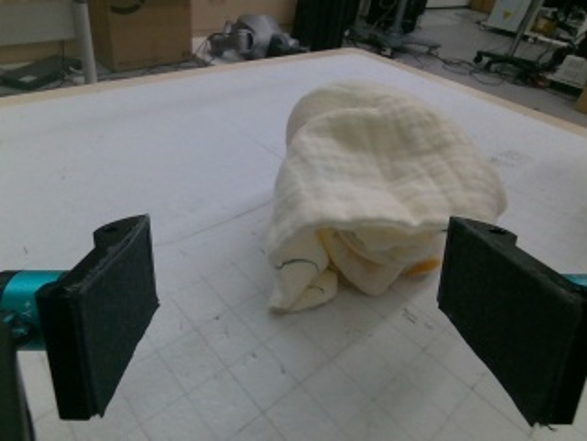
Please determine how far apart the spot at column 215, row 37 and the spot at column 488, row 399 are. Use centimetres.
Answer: 268.2 cm
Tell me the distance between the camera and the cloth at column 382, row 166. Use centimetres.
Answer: 17.0 cm
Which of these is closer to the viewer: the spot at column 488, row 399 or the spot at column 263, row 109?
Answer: The spot at column 488, row 399
